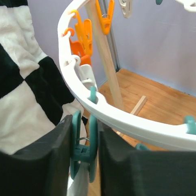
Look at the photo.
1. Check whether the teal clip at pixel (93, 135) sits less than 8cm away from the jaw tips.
yes
